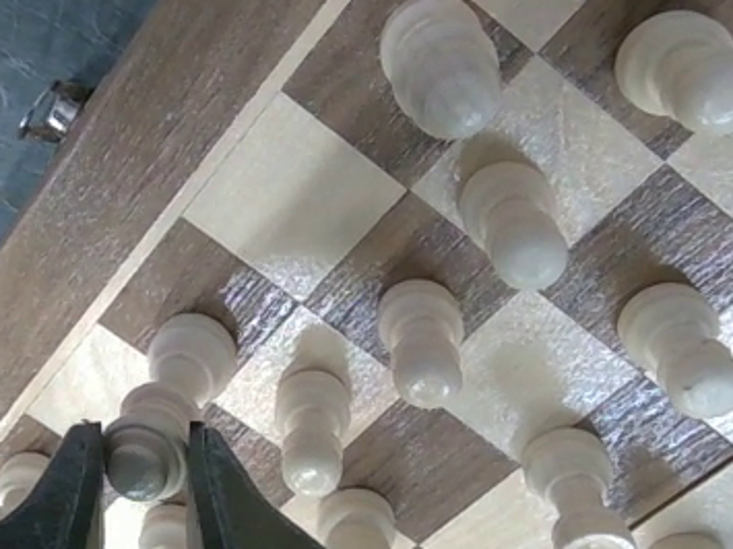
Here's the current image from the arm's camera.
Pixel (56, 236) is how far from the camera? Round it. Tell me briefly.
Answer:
Its depth is about 0.17 meters.
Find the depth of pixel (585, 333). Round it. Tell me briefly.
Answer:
Its depth is about 0.18 meters.
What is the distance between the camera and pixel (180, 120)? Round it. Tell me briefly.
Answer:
The camera is 0.16 meters from pixel (180, 120).
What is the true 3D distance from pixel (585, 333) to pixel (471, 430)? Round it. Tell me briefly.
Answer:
Roughly 0.03 meters.
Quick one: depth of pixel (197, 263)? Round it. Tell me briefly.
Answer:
That's 0.18 meters.
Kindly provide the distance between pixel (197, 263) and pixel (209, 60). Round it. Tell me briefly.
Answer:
They're about 0.04 meters apart.
